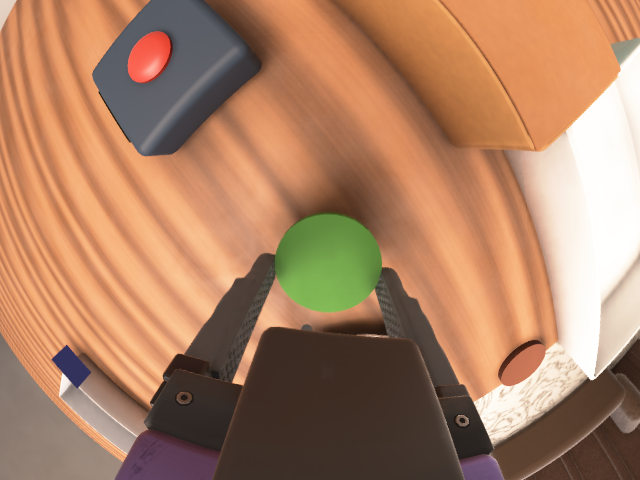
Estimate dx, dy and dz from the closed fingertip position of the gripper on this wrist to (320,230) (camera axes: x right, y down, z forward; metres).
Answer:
(-0.004, -0.026, -0.015)

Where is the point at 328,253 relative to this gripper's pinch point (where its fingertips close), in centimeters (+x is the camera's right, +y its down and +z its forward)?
(0.1, -1.3, -1.1)

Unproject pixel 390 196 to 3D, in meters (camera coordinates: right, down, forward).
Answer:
(0.051, -0.031, 0.184)

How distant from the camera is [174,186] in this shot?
0.614 ft

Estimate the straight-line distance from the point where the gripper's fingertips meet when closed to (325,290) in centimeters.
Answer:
1.1

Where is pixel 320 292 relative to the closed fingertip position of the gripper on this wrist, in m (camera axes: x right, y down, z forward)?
(-0.004, 0.013, -0.002)

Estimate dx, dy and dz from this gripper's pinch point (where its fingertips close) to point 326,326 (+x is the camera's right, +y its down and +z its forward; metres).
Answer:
(0.001, 0.055, 0.054)

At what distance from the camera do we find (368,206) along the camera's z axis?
0.613ft

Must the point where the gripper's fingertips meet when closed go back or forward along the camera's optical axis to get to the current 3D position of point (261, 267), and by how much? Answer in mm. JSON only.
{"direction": "back", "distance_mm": 24}

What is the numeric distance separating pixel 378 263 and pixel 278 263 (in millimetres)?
61

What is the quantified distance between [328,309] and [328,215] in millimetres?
63

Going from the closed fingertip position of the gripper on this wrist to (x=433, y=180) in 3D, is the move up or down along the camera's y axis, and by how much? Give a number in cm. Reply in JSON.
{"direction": "up", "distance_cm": 6.5}

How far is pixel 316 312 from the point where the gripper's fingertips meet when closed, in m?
0.06

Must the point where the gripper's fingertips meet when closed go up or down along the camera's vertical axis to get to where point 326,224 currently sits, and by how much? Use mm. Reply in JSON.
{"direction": "up", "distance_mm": 30}

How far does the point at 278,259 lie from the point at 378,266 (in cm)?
6.1

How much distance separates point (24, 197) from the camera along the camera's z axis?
19.5cm

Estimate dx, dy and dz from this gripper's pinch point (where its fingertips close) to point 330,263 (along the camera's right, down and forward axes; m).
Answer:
(0.002, -0.007, -0.009)

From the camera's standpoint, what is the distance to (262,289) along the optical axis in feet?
0.42

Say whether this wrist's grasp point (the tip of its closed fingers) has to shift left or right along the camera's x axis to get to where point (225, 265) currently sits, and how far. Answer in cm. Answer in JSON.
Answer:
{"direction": "left", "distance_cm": 8.2}

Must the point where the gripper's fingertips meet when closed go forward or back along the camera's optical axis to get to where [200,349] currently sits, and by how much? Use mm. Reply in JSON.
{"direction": "back", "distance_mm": 91}
